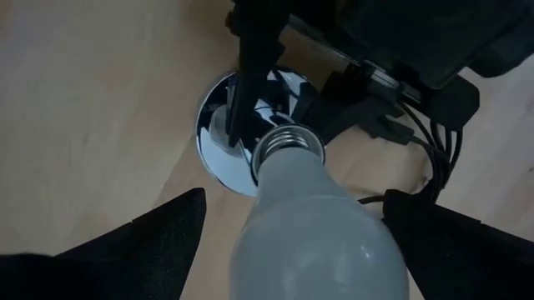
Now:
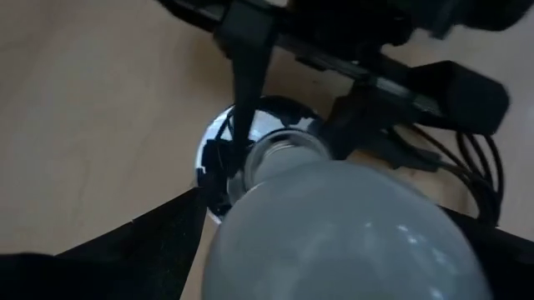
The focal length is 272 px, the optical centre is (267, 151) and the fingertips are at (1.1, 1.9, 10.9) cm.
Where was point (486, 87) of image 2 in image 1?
[464, 94]
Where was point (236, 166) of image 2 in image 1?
[238, 137]
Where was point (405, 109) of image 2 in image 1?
[392, 99]
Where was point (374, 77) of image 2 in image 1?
[371, 69]
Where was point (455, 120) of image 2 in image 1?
[432, 114]
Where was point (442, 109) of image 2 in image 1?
[423, 102]
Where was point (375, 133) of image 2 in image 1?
[363, 117]
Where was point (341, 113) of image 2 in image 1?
[335, 93]
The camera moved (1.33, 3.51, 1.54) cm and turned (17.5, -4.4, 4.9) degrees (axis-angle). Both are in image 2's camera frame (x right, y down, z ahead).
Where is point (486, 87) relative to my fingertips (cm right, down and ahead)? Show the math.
In image 1: (464, 94)
Lens distortion: small
Without the rotation = (464, 94) rotated by (-17.5, 4.4, -4.9) degrees = (489, 159)
Shift in y = 159 - 87 = 72 px
Pixels from centre = 159 - 151 = 8 px
Depth = (focal length * move down - pixels from centre * move ahead) / shift = (272 * 3.51 - 8 * 1.54) / 72 = (954.72 - 12.32) / 72 = 942.4 / 72 = 13.1 cm
Right of the camera: about 10.7 cm
Down from the camera: about -3.1 cm
Offset = (right, down, depth) - fingertips = (10.7, -3.1, 13.1) - (1.1, 1.9, 10.9) = (9.6, -5.0, 2.2) cm
Between the fingers? no
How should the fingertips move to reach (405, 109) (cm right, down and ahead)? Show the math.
In image 1: (392, 99)
Lens distortion: small
Without the rotation = (392, 99) rotated by (-17.5, 4.4, -4.9) degrees = (414, 171)
Shift in y = 171 - 109 = 62 px
Pixels from centre = 171 - 151 = 20 px
Depth = (focal length * move down - pixels from centre * move ahead) / shift = (272 * 3.51 - 20 * 1.54) / 62 = (954.72 - 30.8) / 62 = 923.92 / 62 = 14.9 cm
Right of the camera = (x - centre x) * depth / focal length = (405 - 267) * 14.9 / 272 = 7.6 cm
Down from the camera = (y - centre y) * depth / focal length = (109 - 151) * 14.9 / 272 = -2.3 cm
Offset = (right, down, depth) - fingertips = (7.6, -2.3, 14.9) - (1.1, 1.9, 10.9) = (6.5, -4.2, 4.0) cm
Between the fingers? no
